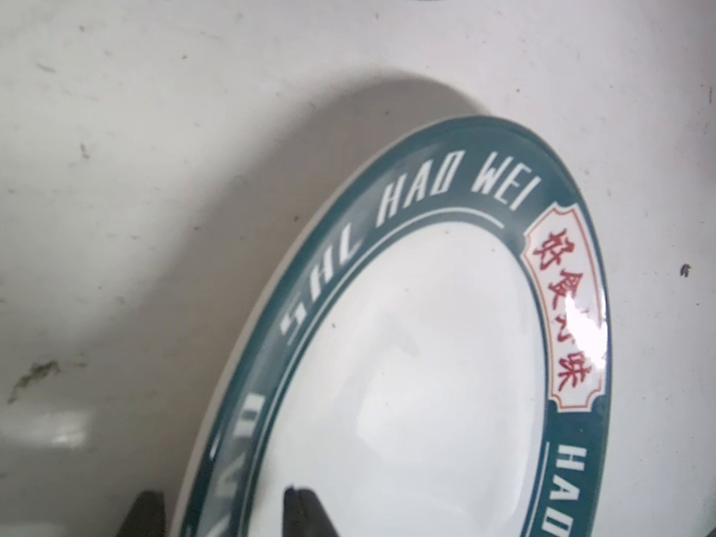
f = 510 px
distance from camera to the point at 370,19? about 11.8 cm
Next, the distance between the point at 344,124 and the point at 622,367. about 21.8 cm
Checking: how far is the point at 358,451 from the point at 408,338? about 2.9 cm
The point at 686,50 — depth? about 30.3 cm
